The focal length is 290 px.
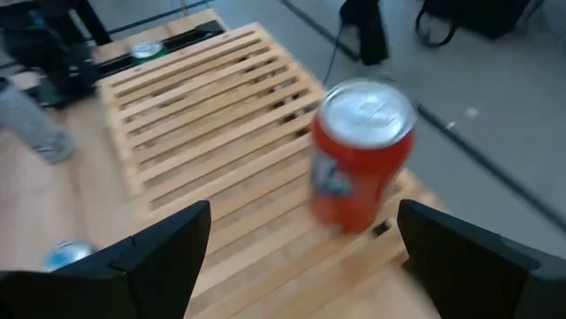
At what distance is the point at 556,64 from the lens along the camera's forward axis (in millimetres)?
1868

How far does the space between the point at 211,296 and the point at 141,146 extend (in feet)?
0.620

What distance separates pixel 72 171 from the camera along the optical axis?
20.85 inches

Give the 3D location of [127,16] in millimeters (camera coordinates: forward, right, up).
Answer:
(2507, -1349, 1275)

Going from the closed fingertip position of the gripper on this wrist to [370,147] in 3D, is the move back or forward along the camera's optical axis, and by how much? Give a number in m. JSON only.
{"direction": "forward", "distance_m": 0.053}

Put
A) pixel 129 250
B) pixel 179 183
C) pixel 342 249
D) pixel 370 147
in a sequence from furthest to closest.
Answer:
pixel 179 183 → pixel 342 249 → pixel 370 147 → pixel 129 250

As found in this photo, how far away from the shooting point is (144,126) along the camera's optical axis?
1.150 ft

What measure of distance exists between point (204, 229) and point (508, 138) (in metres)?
1.932

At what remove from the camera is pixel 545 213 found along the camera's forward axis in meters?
1.297

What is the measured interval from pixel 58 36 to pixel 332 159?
0.672 m

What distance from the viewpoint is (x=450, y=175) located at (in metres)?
1.434

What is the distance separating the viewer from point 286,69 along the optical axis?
0.396m

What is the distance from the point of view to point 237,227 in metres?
0.264

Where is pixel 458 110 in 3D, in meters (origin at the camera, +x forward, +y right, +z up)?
(1.681, 1.055, 0.298)

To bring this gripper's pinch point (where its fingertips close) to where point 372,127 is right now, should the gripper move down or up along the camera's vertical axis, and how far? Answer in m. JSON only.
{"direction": "up", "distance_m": 0.038}

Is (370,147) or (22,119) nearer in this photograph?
(370,147)

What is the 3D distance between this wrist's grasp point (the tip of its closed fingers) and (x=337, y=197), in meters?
0.101

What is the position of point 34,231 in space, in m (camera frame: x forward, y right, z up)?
(0.464, -0.404, -0.116)

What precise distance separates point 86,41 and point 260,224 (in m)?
0.752

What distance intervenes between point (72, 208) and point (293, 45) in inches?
77.38

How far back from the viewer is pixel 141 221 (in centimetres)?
27.6

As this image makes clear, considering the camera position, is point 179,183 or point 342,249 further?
point 179,183

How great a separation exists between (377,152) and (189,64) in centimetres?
34.1

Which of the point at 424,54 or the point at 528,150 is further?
the point at 424,54

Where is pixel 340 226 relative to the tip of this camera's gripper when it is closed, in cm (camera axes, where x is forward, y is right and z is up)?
(13.8, 4.2, -3.8)

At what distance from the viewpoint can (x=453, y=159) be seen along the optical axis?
4.875ft

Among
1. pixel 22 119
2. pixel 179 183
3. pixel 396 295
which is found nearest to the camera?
pixel 179 183
